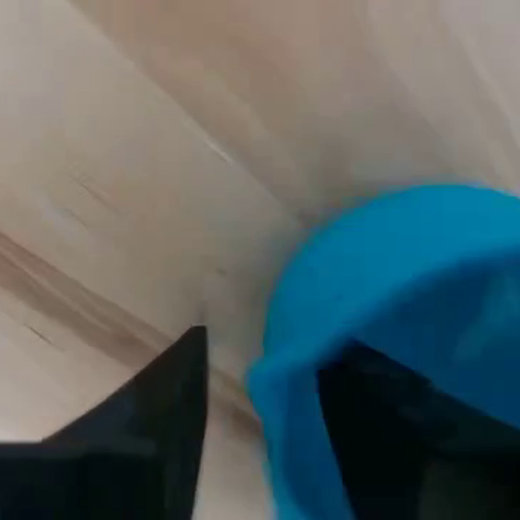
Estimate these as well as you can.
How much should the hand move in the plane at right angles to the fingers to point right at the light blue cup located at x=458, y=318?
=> The alignment correction needed for the light blue cup located at x=458, y=318 in the gripper's frame is 4.6cm right and 0.4cm up.
